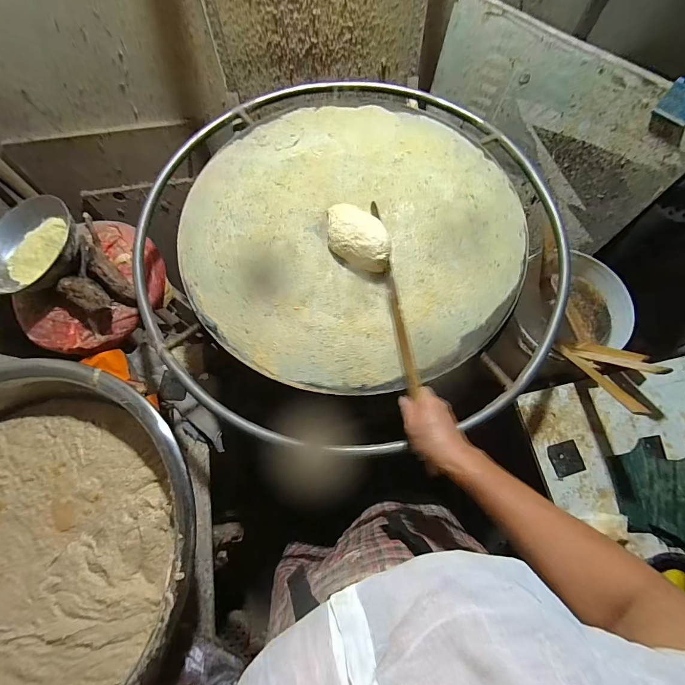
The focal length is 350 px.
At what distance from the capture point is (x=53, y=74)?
804mm

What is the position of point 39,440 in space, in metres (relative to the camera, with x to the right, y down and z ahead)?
(-0.564, 0.182, 0.646)

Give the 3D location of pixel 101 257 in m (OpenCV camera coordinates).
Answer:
(-0.525, -0.187, 0.756)

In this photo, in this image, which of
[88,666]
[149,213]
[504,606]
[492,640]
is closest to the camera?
[492,640]

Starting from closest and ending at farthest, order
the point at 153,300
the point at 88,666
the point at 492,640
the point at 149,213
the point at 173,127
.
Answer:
1. the point at 492,640
2. the point at 88,666
3. the point at 149,213
4. the point at 153,300
5. the point at 173,127

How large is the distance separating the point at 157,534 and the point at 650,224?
4.027 ft

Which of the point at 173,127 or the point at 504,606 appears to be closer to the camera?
the point at 504,606

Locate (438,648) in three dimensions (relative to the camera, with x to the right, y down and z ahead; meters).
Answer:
(0.060, 0.191, 0.215)

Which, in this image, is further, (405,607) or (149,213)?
(149,213)

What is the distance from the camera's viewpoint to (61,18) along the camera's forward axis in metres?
0.71

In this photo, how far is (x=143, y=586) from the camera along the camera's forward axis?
0.59m

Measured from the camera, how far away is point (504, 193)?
0.67 meters

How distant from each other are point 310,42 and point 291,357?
0.78 meters

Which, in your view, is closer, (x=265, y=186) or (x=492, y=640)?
(x=492, y=640)

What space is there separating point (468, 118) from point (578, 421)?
70.4cm

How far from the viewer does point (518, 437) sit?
710mm

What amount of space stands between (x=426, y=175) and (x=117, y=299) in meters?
0.69

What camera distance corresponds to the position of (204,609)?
630 mm

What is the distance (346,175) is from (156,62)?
1.858 feet

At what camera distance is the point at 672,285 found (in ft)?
3.78

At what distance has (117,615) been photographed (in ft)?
1.83

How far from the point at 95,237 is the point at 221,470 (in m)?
0.84

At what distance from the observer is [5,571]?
0.59 metres
